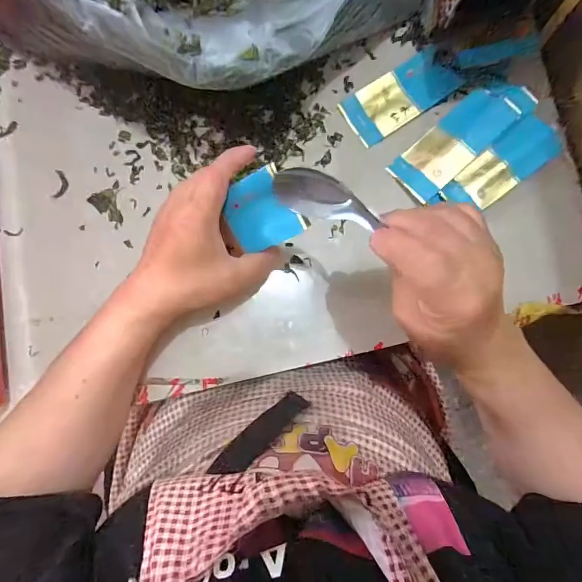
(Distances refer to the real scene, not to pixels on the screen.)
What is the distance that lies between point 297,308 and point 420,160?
19.5 centimetres

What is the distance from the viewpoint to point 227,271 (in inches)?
11.27

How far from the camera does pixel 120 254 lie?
35.0 cm

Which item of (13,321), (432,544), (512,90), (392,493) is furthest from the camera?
(512,90)

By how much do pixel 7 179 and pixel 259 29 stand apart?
0.858ft

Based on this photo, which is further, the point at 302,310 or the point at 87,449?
the point at 302,310

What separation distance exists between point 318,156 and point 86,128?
0.738 ft

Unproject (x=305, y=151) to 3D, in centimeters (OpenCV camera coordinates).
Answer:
(1.4, -14.0, 37.9)

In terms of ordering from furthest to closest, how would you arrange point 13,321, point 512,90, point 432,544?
point 512,90 → point 13,321 → point 432,544

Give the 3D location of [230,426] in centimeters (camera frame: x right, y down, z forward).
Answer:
(-5.2, 11.5, 32.0)

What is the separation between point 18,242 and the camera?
33.9 centimetres

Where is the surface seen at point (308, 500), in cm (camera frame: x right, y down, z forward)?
(0.9, 10.8, 19.4)

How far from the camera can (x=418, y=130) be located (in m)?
0.39

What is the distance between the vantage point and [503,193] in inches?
14.92

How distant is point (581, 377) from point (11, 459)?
0.52 metres

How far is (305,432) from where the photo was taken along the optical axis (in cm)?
30.7

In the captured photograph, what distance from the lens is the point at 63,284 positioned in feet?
1.12

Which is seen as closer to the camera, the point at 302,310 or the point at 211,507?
the point at 211,507

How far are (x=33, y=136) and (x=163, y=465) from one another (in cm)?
32.8

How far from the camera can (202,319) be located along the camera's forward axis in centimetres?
34.9

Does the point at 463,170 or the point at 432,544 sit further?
the point at 463,170

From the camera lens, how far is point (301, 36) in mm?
291

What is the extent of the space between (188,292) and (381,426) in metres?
0.21
